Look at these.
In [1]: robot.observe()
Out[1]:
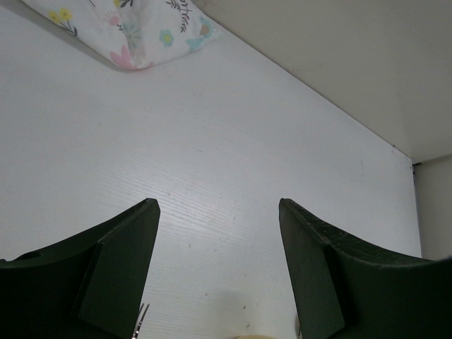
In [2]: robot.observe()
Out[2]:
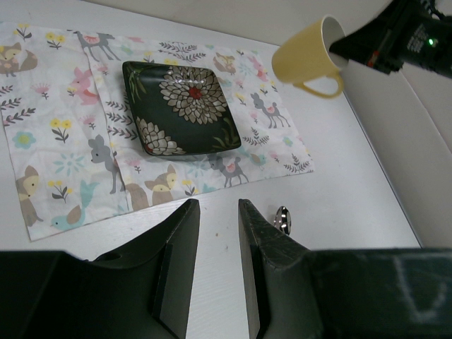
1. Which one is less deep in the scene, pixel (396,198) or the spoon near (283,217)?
The spoon near (283,217).
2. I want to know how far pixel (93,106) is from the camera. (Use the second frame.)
About 0.440 meters.
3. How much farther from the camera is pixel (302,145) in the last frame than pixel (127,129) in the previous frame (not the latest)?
0.267 meters.
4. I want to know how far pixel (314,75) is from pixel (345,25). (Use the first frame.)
About 0.130 meters.
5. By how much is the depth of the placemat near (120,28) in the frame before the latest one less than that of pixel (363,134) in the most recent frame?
0.427 meters.
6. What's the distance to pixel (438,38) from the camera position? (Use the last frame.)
About 0.322 meters.
